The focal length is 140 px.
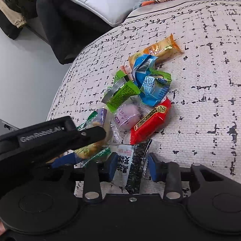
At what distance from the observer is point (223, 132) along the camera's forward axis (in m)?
0.109

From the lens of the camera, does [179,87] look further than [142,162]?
Yes

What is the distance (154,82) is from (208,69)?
2.99 inches

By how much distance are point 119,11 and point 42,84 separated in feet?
3.855

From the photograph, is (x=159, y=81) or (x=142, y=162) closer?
(x=142, y=162)

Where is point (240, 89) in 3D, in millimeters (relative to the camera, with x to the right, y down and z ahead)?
(133, -36, 109)

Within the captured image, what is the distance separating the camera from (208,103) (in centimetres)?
13.1

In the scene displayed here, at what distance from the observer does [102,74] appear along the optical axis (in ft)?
1.029

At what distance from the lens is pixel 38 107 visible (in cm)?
121.4

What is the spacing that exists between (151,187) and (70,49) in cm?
55.1

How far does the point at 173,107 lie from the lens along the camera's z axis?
0.162m

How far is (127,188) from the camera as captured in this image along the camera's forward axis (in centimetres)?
11.8

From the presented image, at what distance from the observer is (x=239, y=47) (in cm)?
12.0

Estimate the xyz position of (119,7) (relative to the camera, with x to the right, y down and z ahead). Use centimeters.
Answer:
(-1.3, -37.1, 34.3)

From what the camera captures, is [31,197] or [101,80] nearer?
[31,197]

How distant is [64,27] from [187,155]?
55.4 centimetres

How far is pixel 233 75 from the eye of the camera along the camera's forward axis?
0.119 m

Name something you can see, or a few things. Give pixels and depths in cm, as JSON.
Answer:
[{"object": "black-and-white packet", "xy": [129, 165], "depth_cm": 12.8}]
